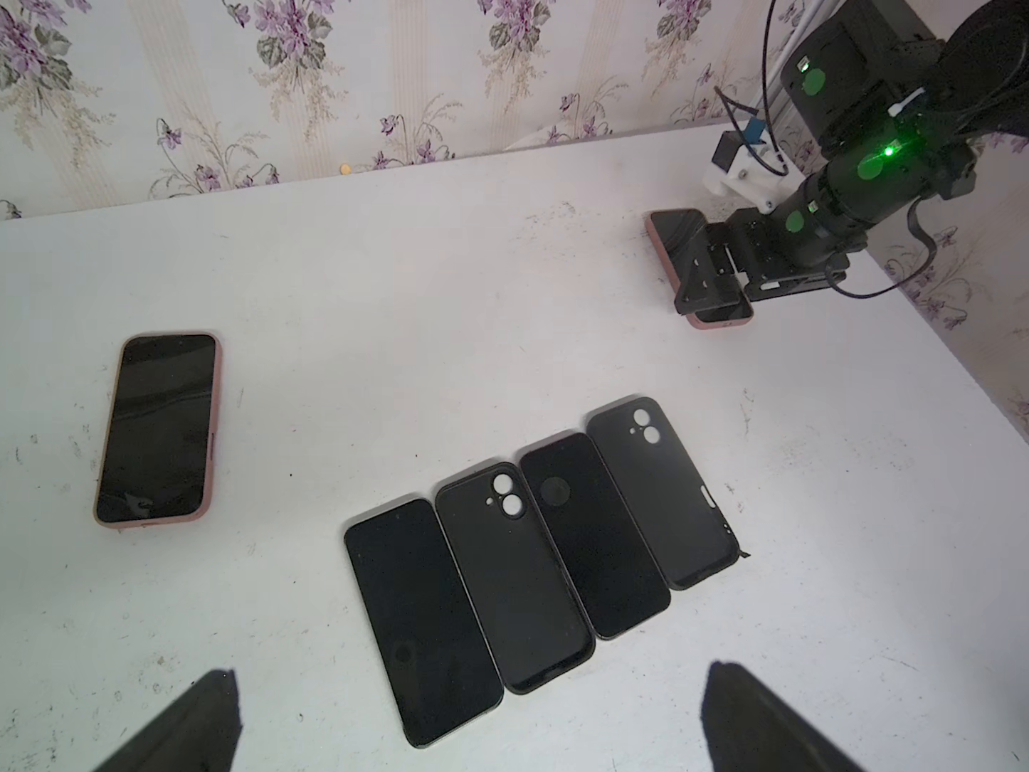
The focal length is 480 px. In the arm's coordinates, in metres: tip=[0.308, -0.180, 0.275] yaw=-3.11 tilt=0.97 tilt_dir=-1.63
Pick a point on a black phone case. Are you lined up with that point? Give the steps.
Black phone case: at (691, 541)
Where the gripper would land if it went straight down: (426, 697)
Gap right in the picture ≈ 0.213 m
Gap up in the picture ≈ 0.106 m
Picture right, in the arm's axes = (cos(yaw), sin(yaw)) = (cos(-3.11), sin(-3.11)) = (-1.000, -0.032)
Picture up, in the arm's axes = (-sin(yaw), cos(yaw)) = (0.032, -1.000)
Move = gap right × picture right + gap up × picture up = 0.213 × (-1.000, -0.032) + 0.106 × (0.032, -1.000) = (-0.210, -0.113) m
Goal = tip + move = (0.308, -0.180) + (-0.210, -0.113) = (0.098, -0.293) m
Length of the move = √((-0.210)² + (-0.113)²) = 0.238 m
Lined up (within 0.02 m)? 0.238 ≥ 0.02, so no
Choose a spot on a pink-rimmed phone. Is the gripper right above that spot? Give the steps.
Pink-rimmed phone: at (154, 487)
Where the gripper would land if it went straight down: (426, 697)
Gap right in the picture ≈ -0.203 m
Gap up in the picture ≈ 0.126 m
Picture right, in the arm's axes = (cos(yaw), sin(yaw)) = (cos(-3.11), sin(-3.11)) = (-1.000, -0.032)
Picture up, in the arm's axes = (-sin(yaw), cos(yaw)) = (0.032, -1.000)
Move = gap right × picture right + gap up × picture up = -0.203 × (-1.000, -0.032) + 0.126 × (0.032, -1.000) = (0.207, -0.120) m
Goal = tip + move = (0.308, -0.180) + (0.207, -0.120) = (0.515, -0.300) m
Length of the move = √(0.207² + (-0.120)²) = 0.239 m
Lined up (within 0.02 m)? 0.239 ≥ 0.02, so no
